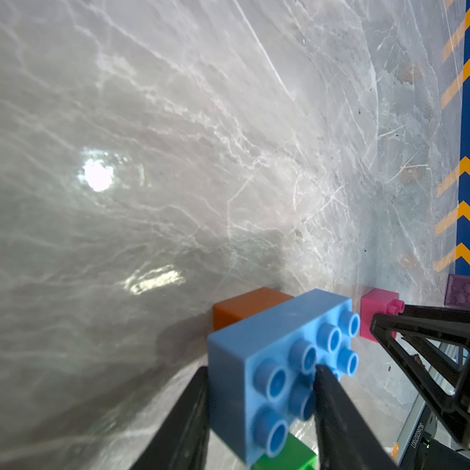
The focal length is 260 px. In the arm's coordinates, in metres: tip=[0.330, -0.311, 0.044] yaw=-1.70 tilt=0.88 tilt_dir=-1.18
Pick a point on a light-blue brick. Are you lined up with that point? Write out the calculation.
Light-blue brick: at (263, 338)
Where the gripper would land if lowered vertically: (265, 380)
Gap right in the picture ≈ -0.008 m
Gap up in the picture ≈ 0.019 m
Picture right, in the arm's axes = (cos(yaw), sin(yaw)) = (cos(-1.70), sin(-1.70)) = (-0.129, -0.992)
Picture up, in the arm's axes = (-sin(yaw), cos(yaw)) = (0.992, -0.129)
Move = gap right × picture right + gap up × picture up = -0.008 × (-0.129, -0.992) + 0.019 × (0.992, -0.129) = (0.020, 0.005) m
Goal = tip + move = (0.330, -0.311) + (0.020, 0.005) = (0.350, -0.306) m
Distance to move = √(0.020² + 0.005²) = 0.021 m
Lined up (within 0.02 m)? 0.021 ≥ 0.02, so no
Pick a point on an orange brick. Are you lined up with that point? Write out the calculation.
Orange brick: at (247, 304)
Where the gripper would land if lowered vertically: (265, 380)
Gap right in the picture ≈ 0.009 m, after correcting for the viewing angle (in raw pixels, the point is left of the landing spot)
Gap up in the picture ≈ 0.019 m
Picture right, in the arm's axes = (cos(yaw), sin(yaw)) = (cos(-1.70), sin(-1.70)) = (-0.129, -0.992)
Picture up, in the arm's axes = (-sin(yaw), cos(yaw)) = (0.992, -0.129)
Move = gap right × picture right + gap up × picture up = 0.009 × (-0.129, -0.992) + 0.019 × (0.992, -0.129) = (0.018, -0.011) m
Goal = tip + move = (0.330, -0.311) + (0.018, -0.011) = (0.348, -0.322) m
Distance to move = √(0.018² + (-0.011)²) = 0.021 m
Lined up (within 0.02 m)? 0.021 ≥ 0.02, so no
